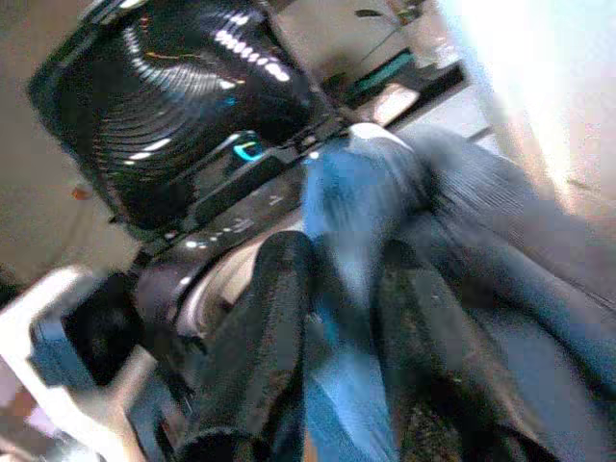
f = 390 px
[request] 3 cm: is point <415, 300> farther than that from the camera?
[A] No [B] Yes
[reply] [B] Yes
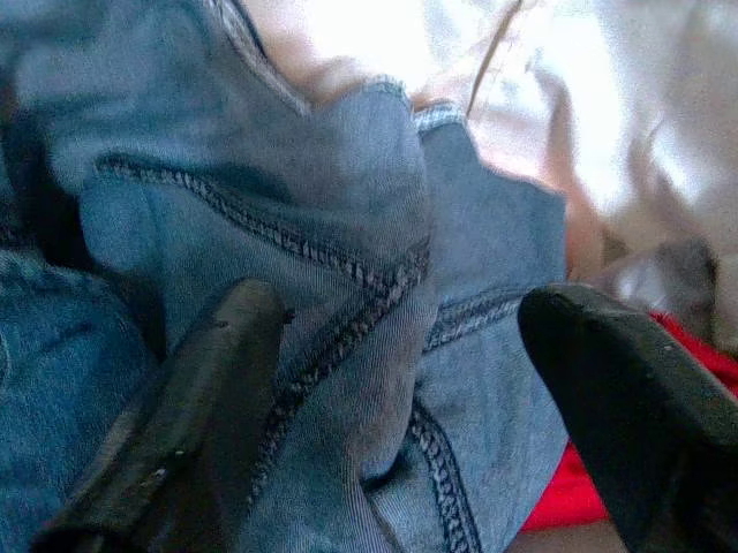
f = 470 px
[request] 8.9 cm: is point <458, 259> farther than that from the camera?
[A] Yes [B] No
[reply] [A] Yes
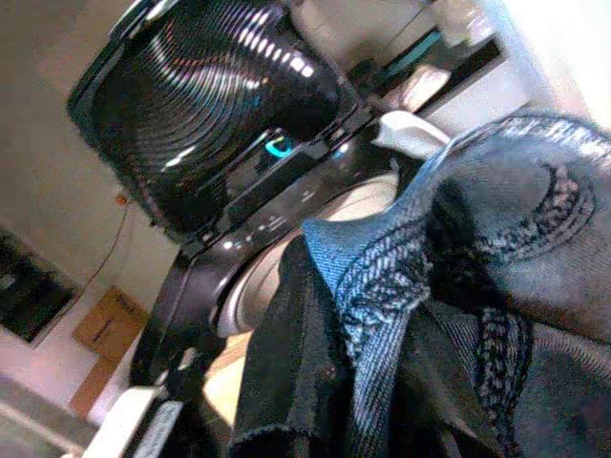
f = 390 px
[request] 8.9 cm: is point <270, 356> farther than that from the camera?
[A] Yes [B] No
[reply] [B] No
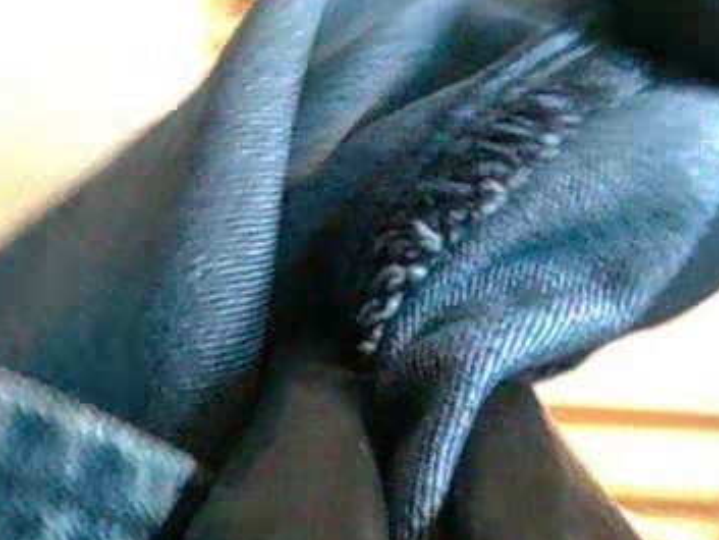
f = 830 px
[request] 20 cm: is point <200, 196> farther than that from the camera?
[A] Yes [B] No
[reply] [B] No
